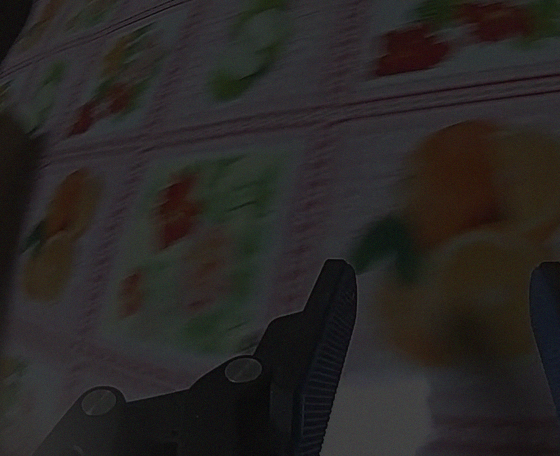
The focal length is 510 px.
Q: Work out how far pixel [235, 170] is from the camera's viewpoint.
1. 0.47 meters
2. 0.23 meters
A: 2
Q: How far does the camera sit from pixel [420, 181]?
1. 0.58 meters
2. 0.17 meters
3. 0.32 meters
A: 2
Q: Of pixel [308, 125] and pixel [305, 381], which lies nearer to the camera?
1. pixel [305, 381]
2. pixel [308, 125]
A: 1
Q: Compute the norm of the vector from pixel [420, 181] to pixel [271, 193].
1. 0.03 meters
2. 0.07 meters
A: 2
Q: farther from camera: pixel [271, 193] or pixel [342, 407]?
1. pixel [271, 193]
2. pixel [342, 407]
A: 1
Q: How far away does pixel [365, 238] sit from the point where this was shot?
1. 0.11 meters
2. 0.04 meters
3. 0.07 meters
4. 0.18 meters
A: 4
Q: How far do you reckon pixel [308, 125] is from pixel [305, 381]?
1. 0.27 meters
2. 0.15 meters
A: 2
